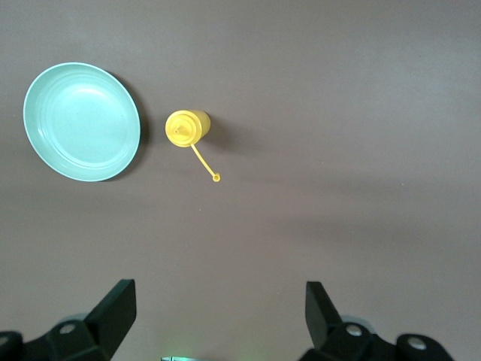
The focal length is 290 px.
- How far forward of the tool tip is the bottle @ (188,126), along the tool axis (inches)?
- Around 8.6 in forward.
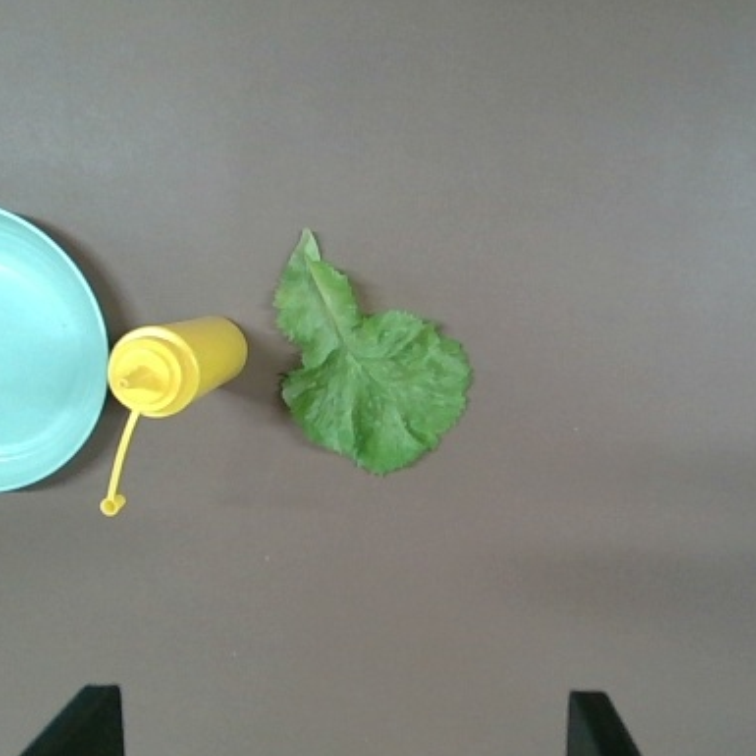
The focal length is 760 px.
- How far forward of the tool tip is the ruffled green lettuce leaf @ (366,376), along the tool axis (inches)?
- Around 14.5 in forward.
